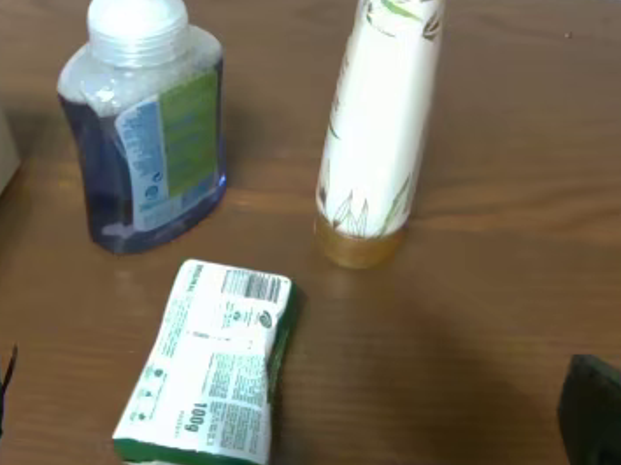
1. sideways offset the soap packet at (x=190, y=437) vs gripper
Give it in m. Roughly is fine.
left by 0.03 metres
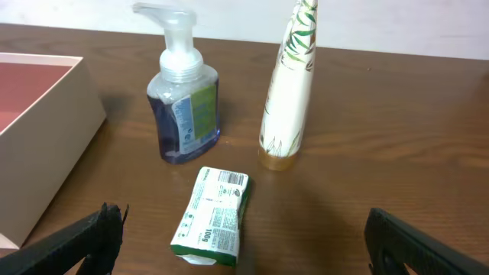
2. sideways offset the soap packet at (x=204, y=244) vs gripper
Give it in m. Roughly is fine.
left by 0.03 metres
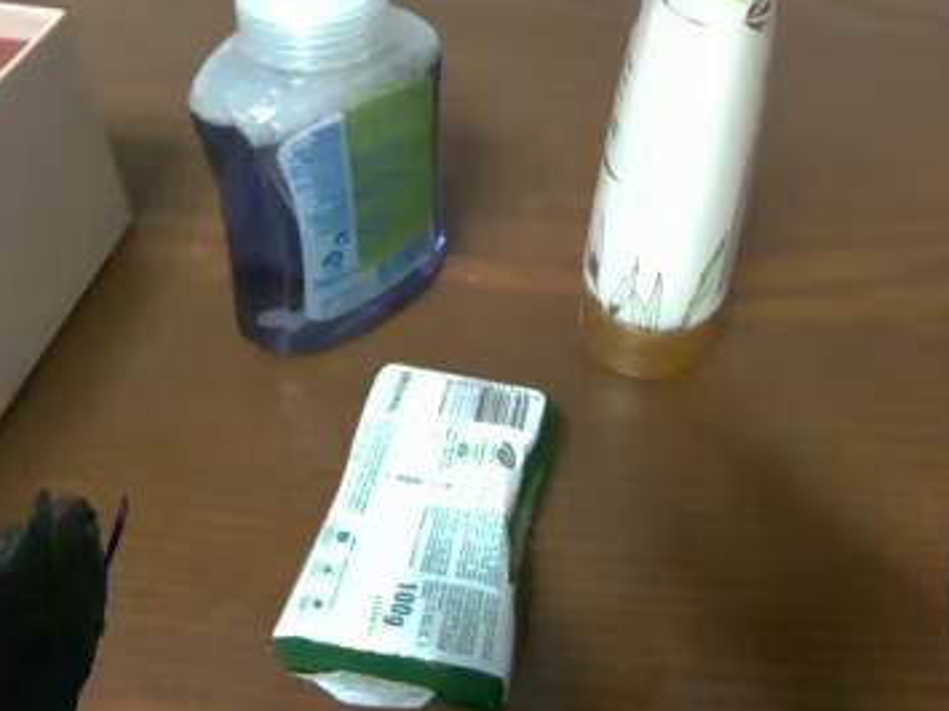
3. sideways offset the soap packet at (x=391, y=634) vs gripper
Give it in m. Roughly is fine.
left by 0.03 metres
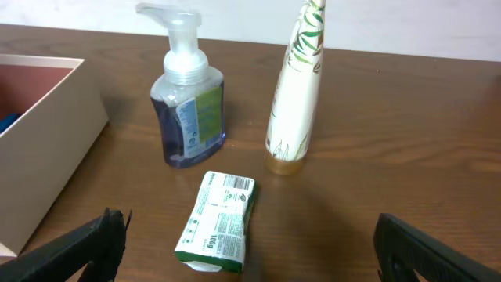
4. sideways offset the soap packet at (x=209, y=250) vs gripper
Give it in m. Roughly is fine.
left by 0.03 metres
